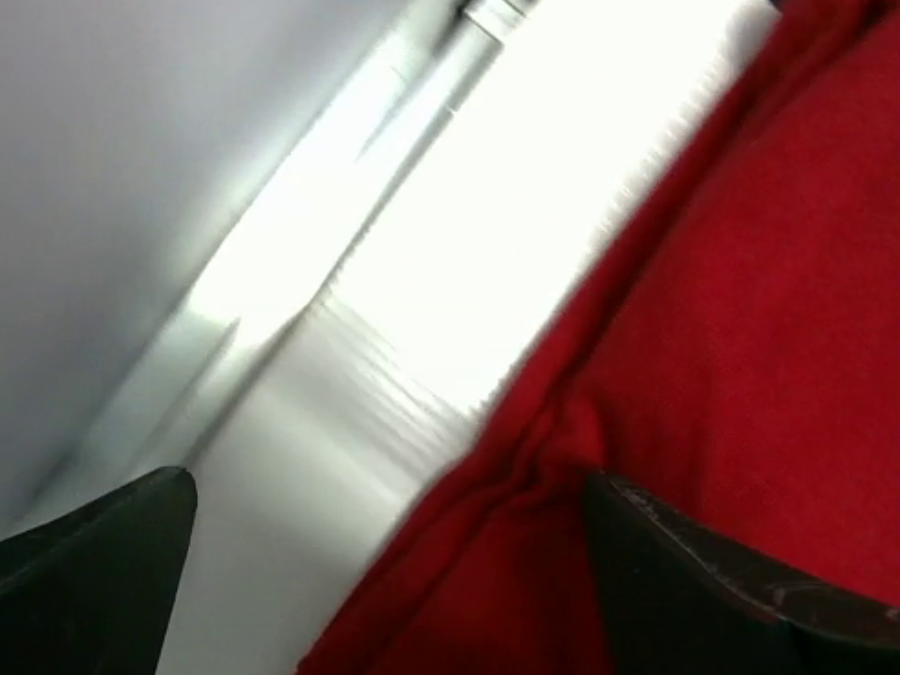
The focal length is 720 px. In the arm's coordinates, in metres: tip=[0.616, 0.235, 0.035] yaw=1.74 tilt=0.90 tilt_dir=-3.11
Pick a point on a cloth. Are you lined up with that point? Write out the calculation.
Cloth: at (780, 353)
Where the gripper would land if it went straight down: (379, 483)
Error right in the image ≈ 0.084 m
Error up in the image ≈ 0.028 m
Image right, in the arm's axes = (cos(yaw), sin(yaw)) = (cos(1.74), sin(1.74)) = (-0.168, 0.986)
Image up, in the arm's axes = (-sin(yaw), cos(yaw)) = (-0.986, -0.168)
Move = error right · image right + error up · image up = 0.084 · (-0.168, 0.986) + 0.028 · (-0.986, -0.168) = (-0.042, 0.078) m
Goal = tip + move = (0.616, 0.235) + (-0.042, 0.078) = (0.574, 0.313) m
Distance to move = √((-0.042)² + 0.078²) = 0.089 m
Lined up (within 0.02 m)? 0.089 ≥ 0.02, so no
